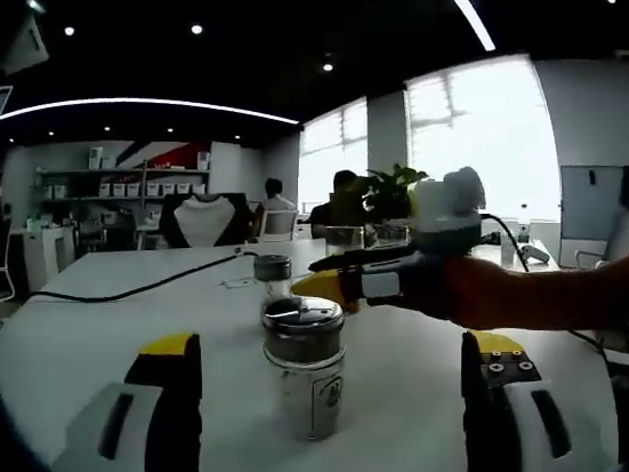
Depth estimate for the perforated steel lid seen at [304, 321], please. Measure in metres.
about 0.113 m
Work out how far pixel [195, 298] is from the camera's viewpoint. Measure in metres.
about 0.366 m
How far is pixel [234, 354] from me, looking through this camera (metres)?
about 0.214 m
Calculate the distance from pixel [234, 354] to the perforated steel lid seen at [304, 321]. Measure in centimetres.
about 15.0 cm
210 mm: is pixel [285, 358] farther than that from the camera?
no
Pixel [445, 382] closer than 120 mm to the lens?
no
